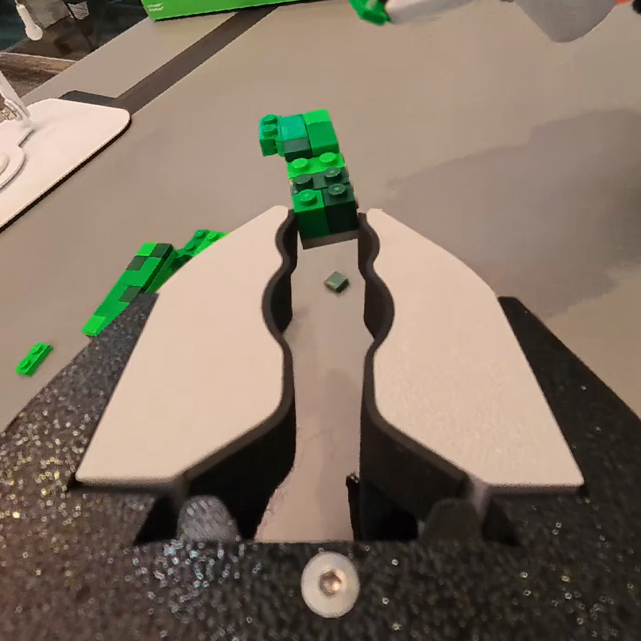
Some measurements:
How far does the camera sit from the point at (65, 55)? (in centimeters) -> Around 263.1 centimeters.
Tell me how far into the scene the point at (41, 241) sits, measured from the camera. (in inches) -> Depth: 11.9 inches.
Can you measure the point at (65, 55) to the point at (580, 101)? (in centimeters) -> The distance is about 323.9 centimeters.
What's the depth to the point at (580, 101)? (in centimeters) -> The depth is 24.2 centimeters.
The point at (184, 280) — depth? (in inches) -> About 3.9 inches.
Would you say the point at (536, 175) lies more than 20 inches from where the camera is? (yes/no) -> no
